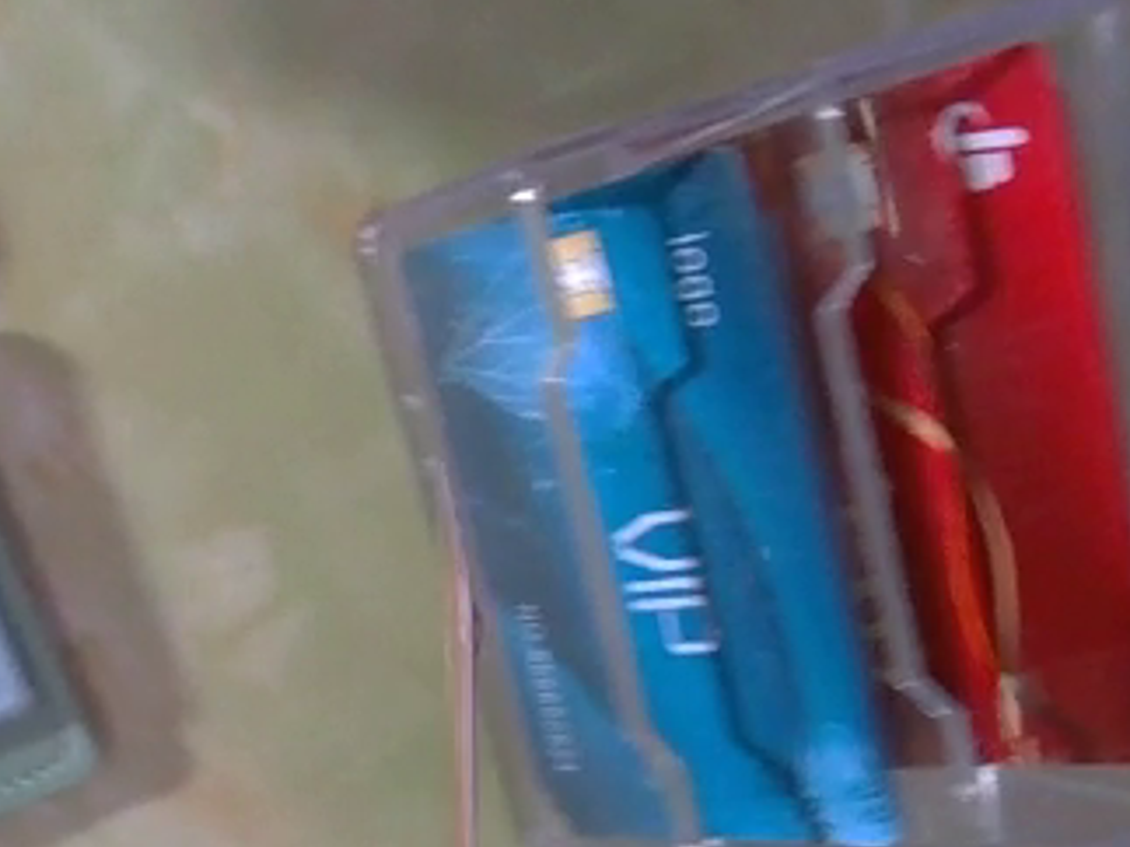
More than 7 centimetres wide: is that true of the red credit card? No
